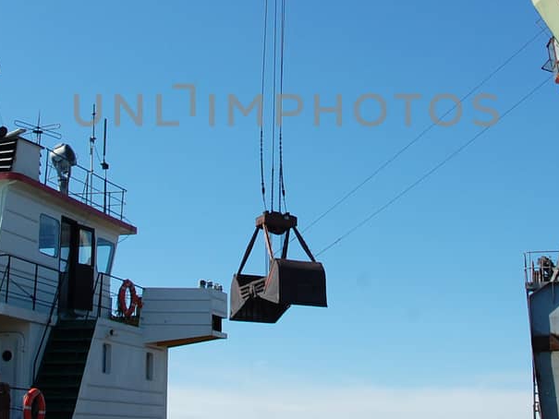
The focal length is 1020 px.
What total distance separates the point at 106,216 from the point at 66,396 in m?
4.65

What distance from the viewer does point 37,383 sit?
61.6 ft

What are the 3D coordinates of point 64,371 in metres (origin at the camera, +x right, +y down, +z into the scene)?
(-3.90, 2.91, 18.87)

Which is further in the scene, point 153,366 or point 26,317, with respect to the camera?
point 153,366

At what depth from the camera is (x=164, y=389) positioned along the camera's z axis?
2262 cm

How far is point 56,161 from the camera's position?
20.8m

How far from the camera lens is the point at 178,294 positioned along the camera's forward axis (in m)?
21.9

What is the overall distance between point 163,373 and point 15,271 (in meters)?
4.93

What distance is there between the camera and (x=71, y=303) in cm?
2045

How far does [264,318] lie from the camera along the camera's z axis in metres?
15.7

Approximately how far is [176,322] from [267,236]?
6.14 meters

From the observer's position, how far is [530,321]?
22.6 m

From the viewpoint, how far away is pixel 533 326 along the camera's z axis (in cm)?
2258

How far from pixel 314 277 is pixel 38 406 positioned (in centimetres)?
522

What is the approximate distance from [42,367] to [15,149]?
4.03 m

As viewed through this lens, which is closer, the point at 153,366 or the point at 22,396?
the point at 22,396

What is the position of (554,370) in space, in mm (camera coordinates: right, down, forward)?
(5975, 3460, 22520)

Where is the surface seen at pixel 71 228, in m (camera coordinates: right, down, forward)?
(-4.27, 0.37, 21.07)

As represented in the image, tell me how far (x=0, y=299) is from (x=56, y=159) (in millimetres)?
3471

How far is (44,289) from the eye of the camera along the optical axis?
19838 millimetres
